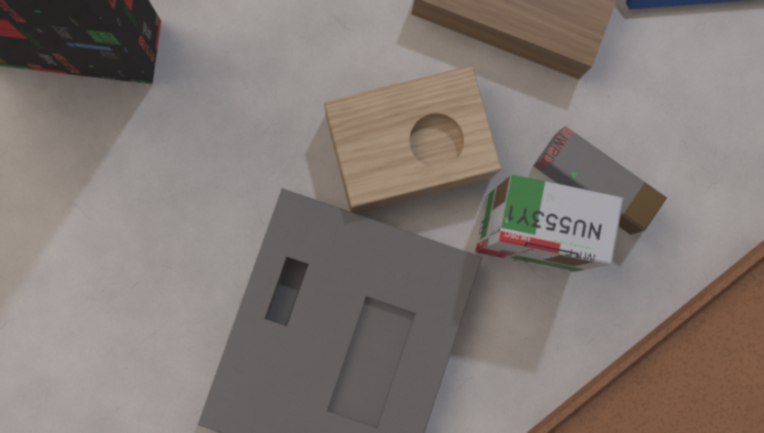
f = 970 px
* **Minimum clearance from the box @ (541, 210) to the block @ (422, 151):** 8 mm
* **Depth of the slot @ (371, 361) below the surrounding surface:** 5 mm
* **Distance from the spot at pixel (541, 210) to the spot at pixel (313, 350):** 128 mm
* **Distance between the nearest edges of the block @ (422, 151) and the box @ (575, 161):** 22 mm
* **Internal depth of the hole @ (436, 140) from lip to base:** 9 mm
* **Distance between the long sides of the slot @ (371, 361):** 25 mm
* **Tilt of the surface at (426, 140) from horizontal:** 0 deg
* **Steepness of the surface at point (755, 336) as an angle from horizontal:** 0 deg
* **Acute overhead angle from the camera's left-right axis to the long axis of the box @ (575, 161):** 35 deg
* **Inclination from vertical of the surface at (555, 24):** 90 deg
